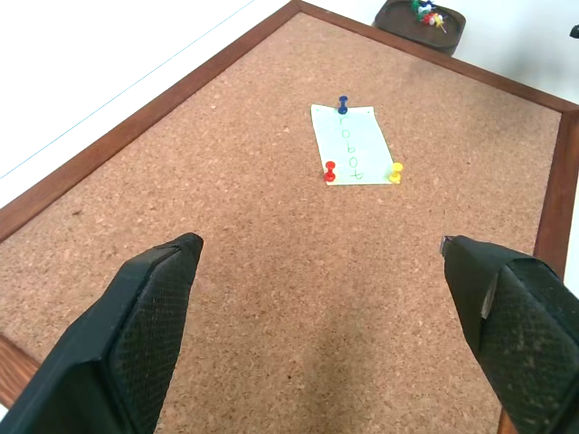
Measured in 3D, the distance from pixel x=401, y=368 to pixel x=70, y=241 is 19 cm.
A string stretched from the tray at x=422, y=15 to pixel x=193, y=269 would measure 40 cm.
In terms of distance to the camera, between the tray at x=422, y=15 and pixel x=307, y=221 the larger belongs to the tray at x=422, y=15.
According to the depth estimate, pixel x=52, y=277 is 18 cm from the camera.
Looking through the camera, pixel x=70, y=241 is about 20 cm away.
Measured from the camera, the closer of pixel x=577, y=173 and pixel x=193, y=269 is pixel x=193, y=269.
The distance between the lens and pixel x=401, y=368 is 17 cm.
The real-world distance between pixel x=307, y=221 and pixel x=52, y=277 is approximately 14 cm.
